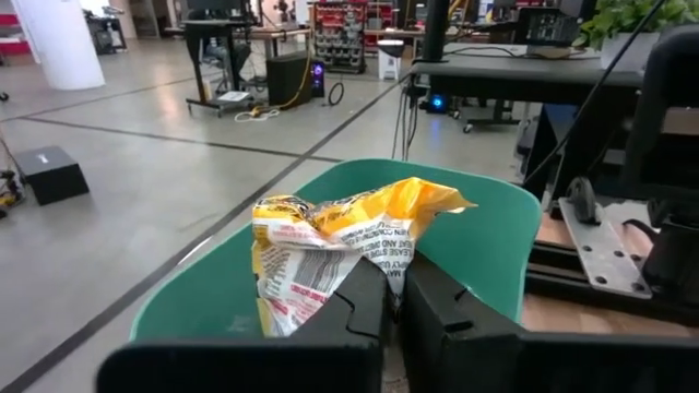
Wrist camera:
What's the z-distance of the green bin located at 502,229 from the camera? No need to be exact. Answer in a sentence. The green bin located at 502,229 lies at roughly 0.3 m from the camera.
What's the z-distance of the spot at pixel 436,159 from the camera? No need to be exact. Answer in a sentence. The spot at pixel 436,159 lies at roughly 2.9 m from the camera.
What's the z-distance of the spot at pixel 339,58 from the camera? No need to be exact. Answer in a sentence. The spot at pixel 339,58 lies at roughly 5.4 m from the camera.
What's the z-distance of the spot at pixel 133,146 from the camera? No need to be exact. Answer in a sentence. The spot at pixel 133,146 lies at roughly 3.1 m from the camera.
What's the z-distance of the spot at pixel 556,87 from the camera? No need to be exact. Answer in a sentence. The spot at pixel 556,87 lies at roughly 0.7 m from the camera.
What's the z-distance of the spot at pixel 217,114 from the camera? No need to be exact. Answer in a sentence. The spot at pixel 217,114 lies at roughly 4.0 m from the camera.
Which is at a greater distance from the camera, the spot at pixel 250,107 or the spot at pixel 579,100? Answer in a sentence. In terms of distance to the camera, between the spot at pixel 250,107 and the spot at pixel 579,100 the larger belongs to the spot at pixel 250,107.
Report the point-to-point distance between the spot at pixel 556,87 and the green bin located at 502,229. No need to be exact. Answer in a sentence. The 3D distance between the spot at pixel 556,87 and the green bin located at 502,229 comes to 0.5 m.
